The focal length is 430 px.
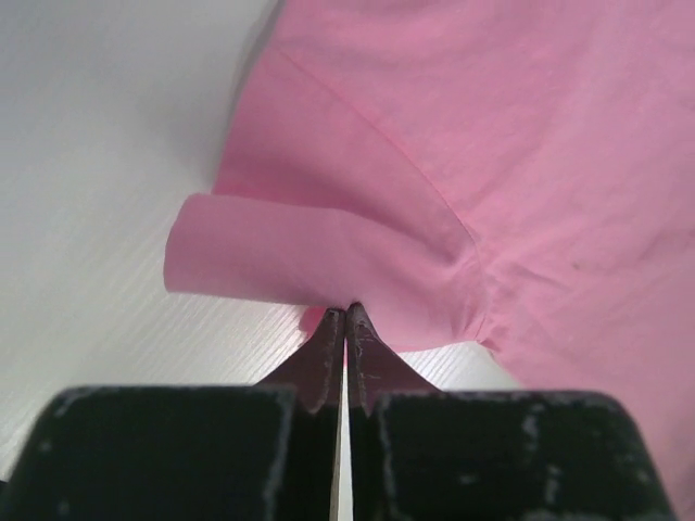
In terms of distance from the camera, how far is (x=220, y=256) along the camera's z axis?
0.545ft

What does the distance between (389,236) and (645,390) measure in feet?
0.890

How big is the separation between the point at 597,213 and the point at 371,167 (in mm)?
157

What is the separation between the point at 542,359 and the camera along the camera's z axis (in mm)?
295

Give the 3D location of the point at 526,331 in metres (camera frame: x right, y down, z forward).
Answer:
(0.117, 0.045, 0.283)

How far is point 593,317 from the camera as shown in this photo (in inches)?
11.65

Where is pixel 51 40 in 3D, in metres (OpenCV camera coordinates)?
(-0.119, -0.089, 0.167)

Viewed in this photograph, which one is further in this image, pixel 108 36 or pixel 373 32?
pixel 373 32

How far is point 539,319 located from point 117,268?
0.830 feet

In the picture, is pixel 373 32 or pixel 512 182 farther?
pixel 512 182

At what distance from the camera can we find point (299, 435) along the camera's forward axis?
42mm

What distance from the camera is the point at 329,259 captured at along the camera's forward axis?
0.581ft

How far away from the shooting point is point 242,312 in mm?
224

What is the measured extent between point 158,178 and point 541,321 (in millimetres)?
247

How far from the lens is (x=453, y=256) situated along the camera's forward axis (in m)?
0.243

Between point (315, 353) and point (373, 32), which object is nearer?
point (315, 353)

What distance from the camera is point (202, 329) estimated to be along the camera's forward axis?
220 mm

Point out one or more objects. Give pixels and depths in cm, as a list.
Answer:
- pink shirt [522, 140]: 23.9 cm
- white worktop [98, 163]: 18.4 cm
